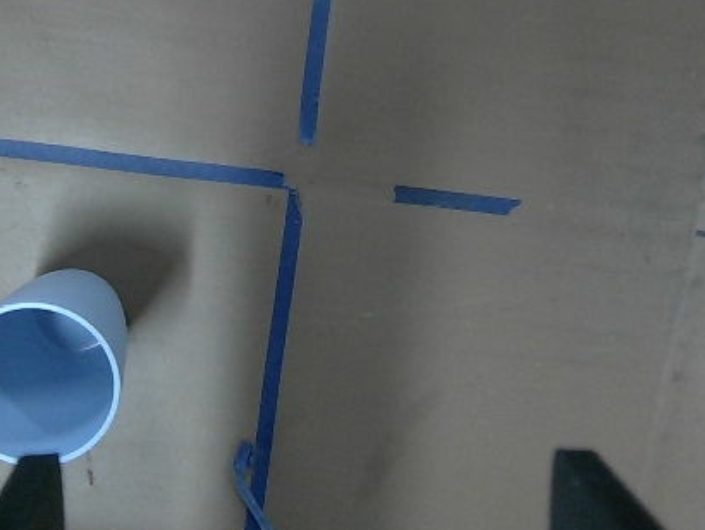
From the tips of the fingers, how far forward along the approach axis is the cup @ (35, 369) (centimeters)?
Still 27.3 cm.
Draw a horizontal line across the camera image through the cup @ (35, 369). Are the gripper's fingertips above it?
No.
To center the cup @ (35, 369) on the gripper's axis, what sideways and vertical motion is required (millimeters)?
You'd move 131 mm to the left and 80 mm down.
